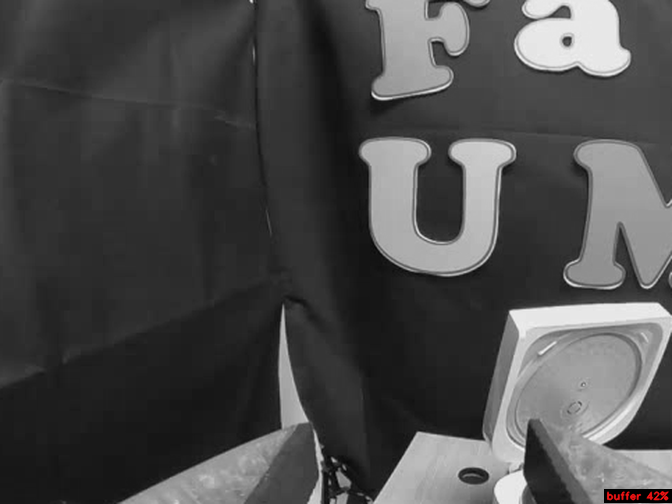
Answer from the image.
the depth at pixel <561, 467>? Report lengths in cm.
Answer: 10.0 centimeters
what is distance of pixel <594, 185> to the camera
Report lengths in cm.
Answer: 69.3 centimeters
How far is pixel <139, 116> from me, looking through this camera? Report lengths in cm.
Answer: 65.0 centimeters
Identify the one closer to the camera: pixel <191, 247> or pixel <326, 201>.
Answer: pixel <191, 247>
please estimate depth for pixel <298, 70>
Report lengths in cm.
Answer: 96.2 centimeters
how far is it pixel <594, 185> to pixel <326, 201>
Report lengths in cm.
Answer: 57.2 centimeters
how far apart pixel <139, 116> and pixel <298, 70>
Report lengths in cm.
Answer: 45.1 centimeters
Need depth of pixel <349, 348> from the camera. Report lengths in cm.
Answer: 106.2 centimeters
